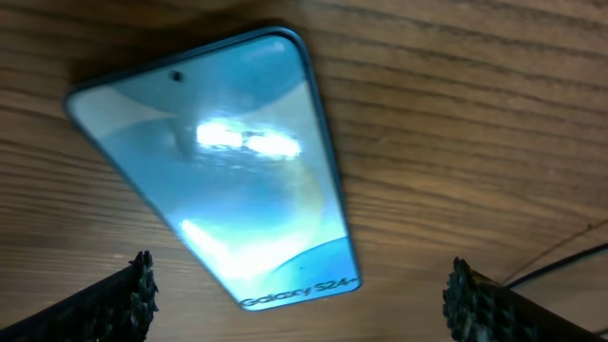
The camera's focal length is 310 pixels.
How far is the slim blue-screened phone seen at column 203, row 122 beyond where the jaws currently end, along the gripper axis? Something like 0.025m.
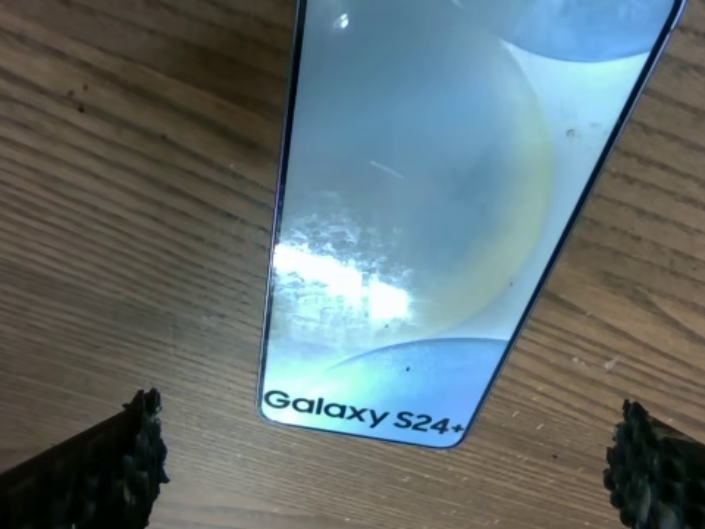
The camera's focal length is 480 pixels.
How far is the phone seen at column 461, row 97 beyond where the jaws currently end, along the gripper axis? Something like 0.040m.
